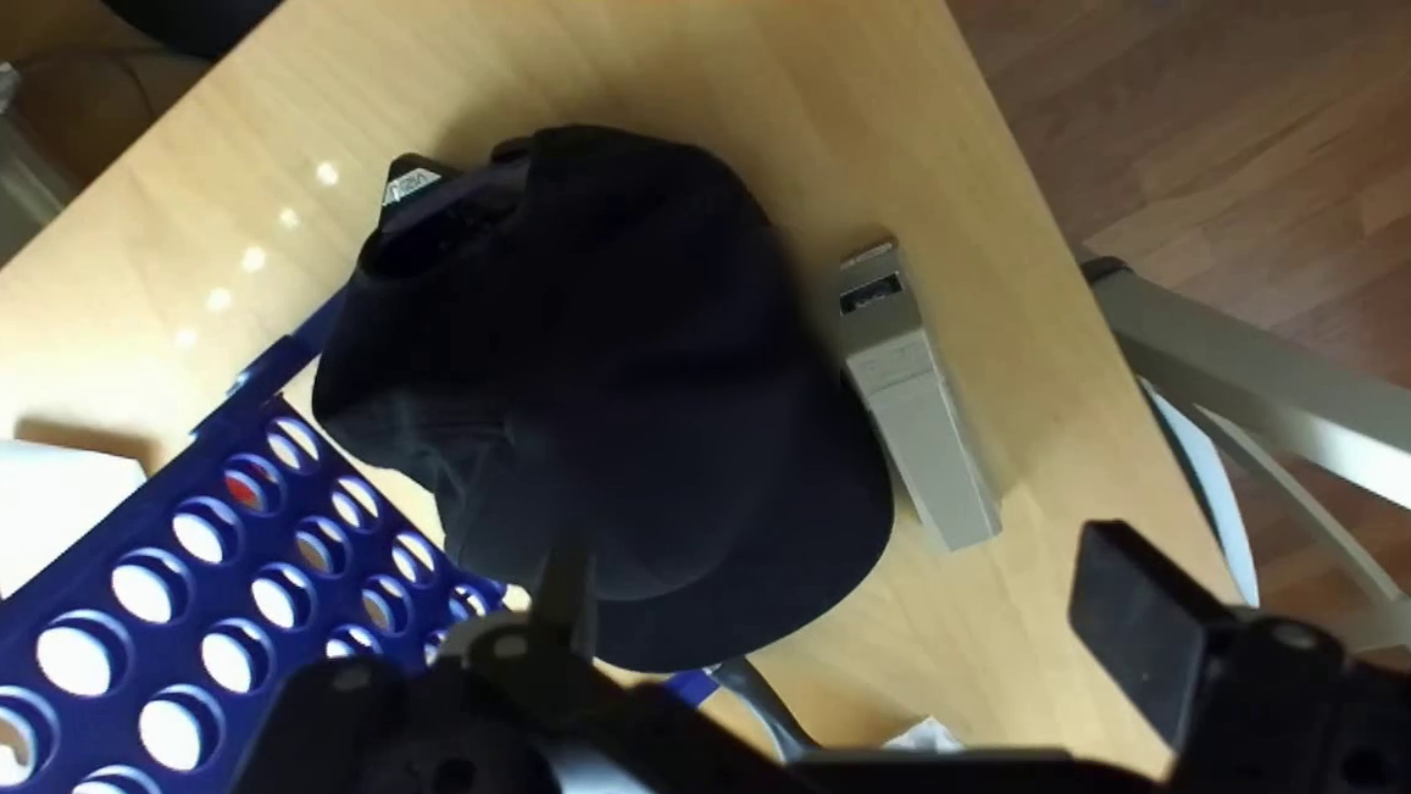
I'd like to know the width of the dark hat. Measure in m. A rough figure will do.
Answer:
About 0.17m.
I'd like the distance from the camera to the table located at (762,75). Measure in m. A rough figure will do.
Answer:
About 0.34m.
How long do you think the dark hat is (m)? A rough figure will do.
Answer:
About 0.27m.
Please report the distance between the lens and the dark hat. Measure in m. A rough figure will do.
Answer:
About 0.29m.
